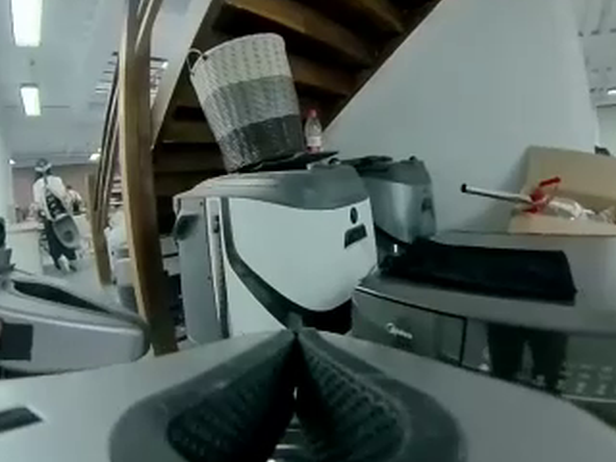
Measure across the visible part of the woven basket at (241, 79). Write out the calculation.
Actual size ≈ 33.6 cm
Edge pixels: (204, 112), (293, 89)
Size in pixels = √((293 - 204)² + (112 - 89)²) = 92 px
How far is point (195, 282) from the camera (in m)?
0.998
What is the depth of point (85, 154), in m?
5.108
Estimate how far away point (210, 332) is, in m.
0.952
